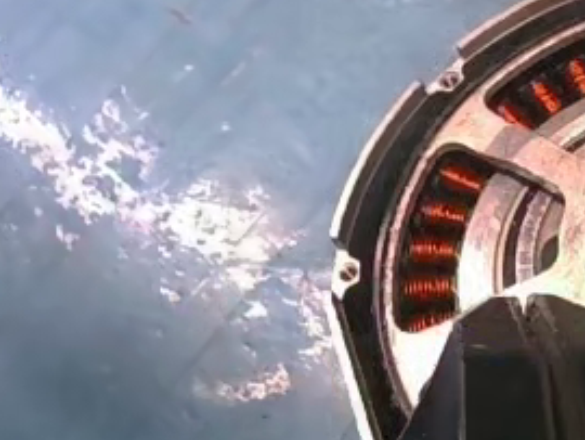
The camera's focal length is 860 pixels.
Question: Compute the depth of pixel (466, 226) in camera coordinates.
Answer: 12.4 centimetres.

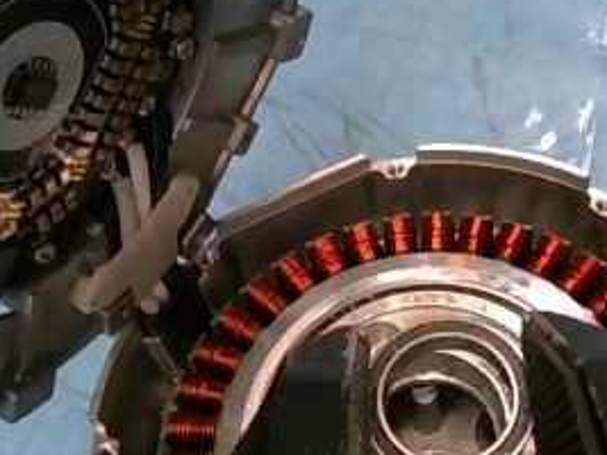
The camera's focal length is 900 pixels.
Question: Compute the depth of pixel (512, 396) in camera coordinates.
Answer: 11.6 centimetres.

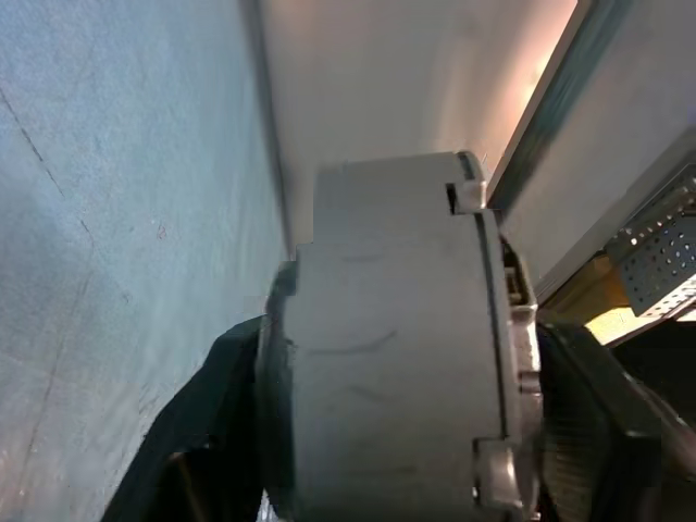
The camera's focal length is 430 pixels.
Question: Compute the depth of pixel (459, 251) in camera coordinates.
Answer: 7.4 centimetres.

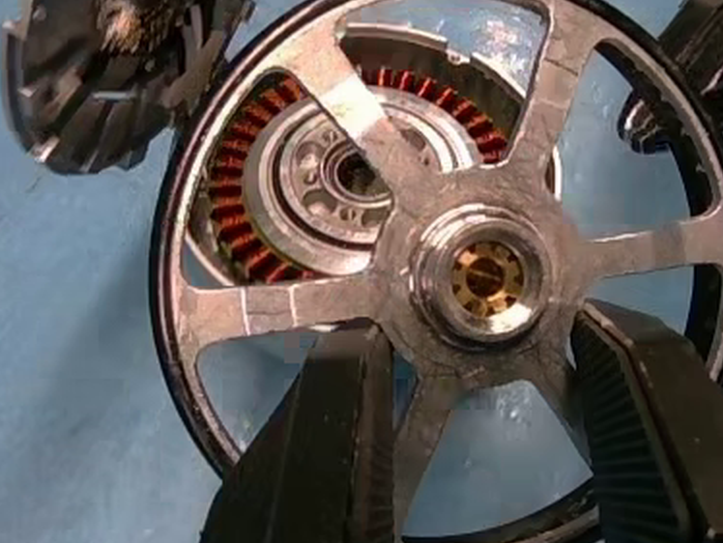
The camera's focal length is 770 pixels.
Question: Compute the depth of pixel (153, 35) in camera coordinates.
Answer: 15.0 centimetres.

